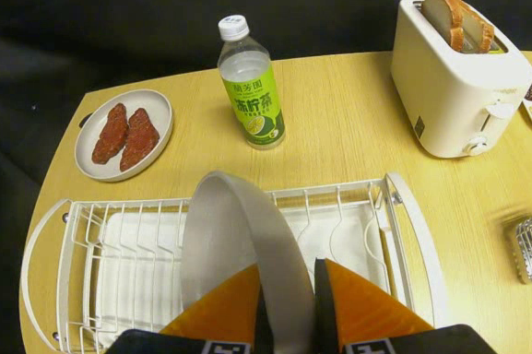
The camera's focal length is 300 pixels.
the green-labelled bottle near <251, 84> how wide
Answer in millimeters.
57 millimeters.

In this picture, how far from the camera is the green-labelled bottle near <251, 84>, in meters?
0.324 meters.

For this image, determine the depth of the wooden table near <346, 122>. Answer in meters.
0.457 meters.

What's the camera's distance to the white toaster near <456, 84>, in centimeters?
28.3 centimeters.

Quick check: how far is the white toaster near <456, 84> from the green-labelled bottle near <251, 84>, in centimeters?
22.3 centimeters.

